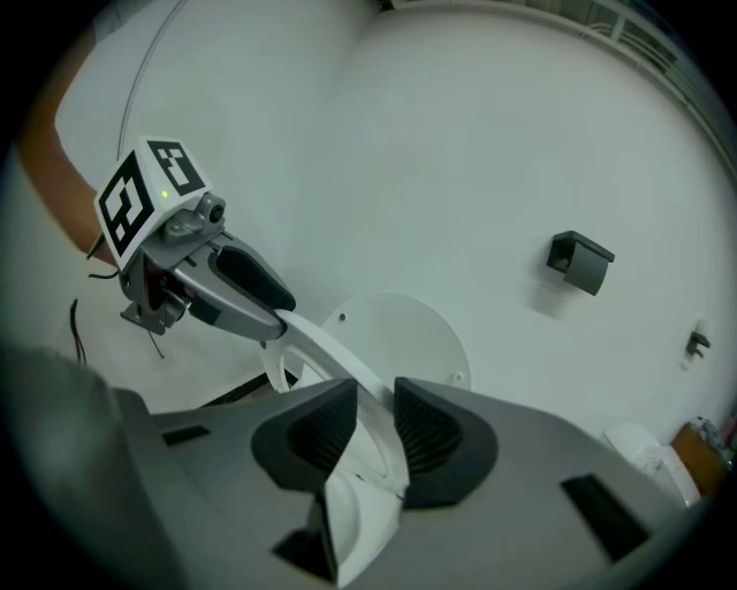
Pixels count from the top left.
1. The lid at column 396, row 334 or the spot at pixel column 529, row 285, which one's closer?
The lid at column 396, row 334.
2. Which one's nearer, the spot at pixel column 264, row 205 or the spot at pixel column 513, row 328?
The spot at pixel column 513, row 328.
3. i need the depth for the spot at pixel column 355, row 285
Give it in centimeters. No need to be exact. Say it as you would aloud.
Sixty-seven centimetres.
4. For the spot at pixel column 404, row 323 and the spot at pixel column 416, row 212, which is farther from the camera?
The spot at pixel column 416, row 212.
5. So how far away from us is the spot at pixel column 407, row 418 in this picture, in centimeters? No need to be exact. Say it as you would aloud.
Nine centimetres.
